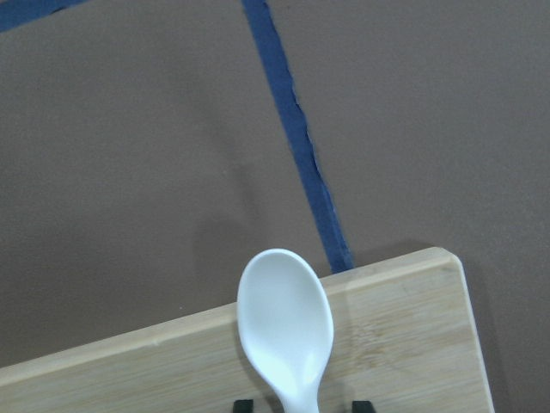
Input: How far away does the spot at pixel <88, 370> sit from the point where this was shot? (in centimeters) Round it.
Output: 15 centimeters
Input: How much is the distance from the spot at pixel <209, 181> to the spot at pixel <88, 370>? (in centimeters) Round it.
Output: 9 centimeters
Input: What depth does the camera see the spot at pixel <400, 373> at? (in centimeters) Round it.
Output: 16 centimeters
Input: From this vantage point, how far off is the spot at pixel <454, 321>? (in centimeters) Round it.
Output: 16 centimeters
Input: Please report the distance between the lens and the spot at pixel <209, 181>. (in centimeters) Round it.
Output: 16 centimeters
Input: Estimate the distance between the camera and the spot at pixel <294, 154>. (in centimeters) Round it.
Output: 16 centimeters
